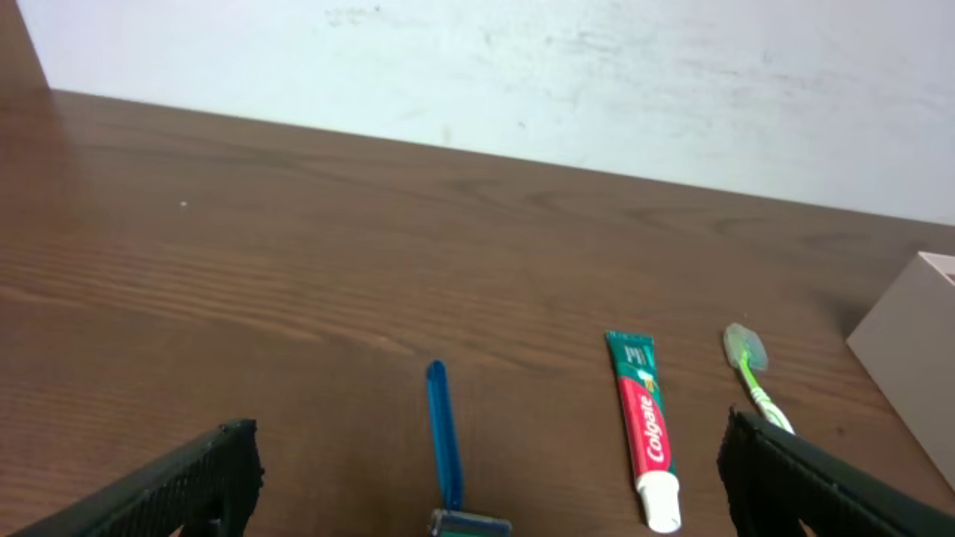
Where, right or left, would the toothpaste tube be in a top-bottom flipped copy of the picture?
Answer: right
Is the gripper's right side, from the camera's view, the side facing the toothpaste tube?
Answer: yes
